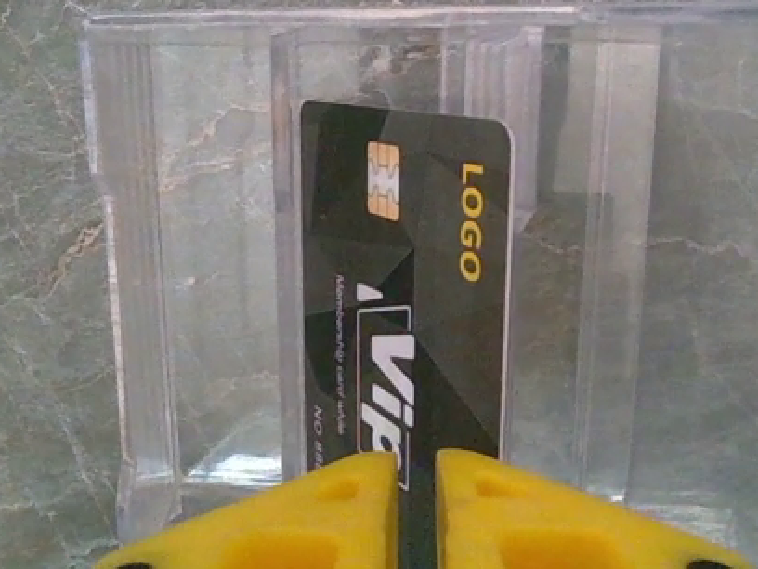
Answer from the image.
Viewed through the wrist-mounted camera, the dark credit card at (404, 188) is displaced vertically from the gripper's boresight by 3.1 cm up.
The left/right gap between the gripper fingers and the dark credit card measures 0.2 cm left.
Counting only the direction the gripper points, the dark credit card is ahead of the jaw tips by 2.3 cm.
